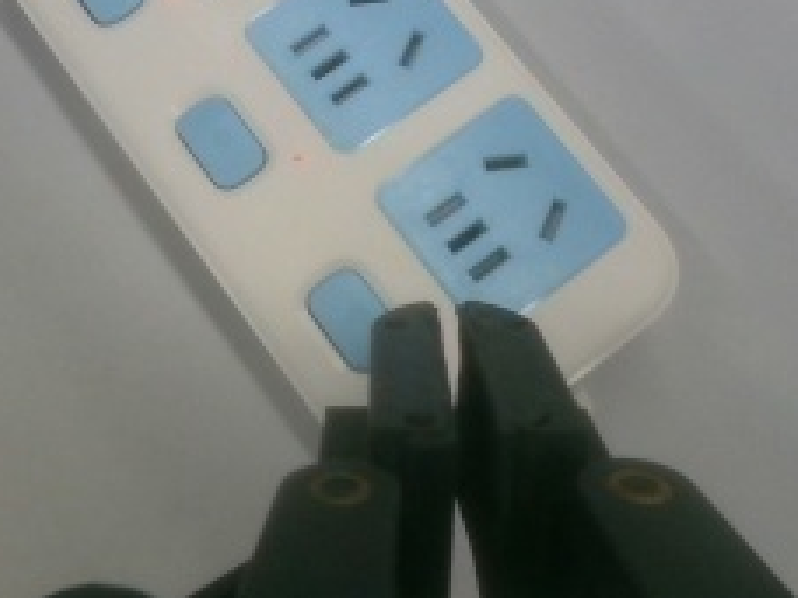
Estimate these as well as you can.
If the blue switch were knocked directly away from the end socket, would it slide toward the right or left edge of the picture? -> Left.
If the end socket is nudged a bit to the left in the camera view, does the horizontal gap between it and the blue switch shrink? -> Yes.
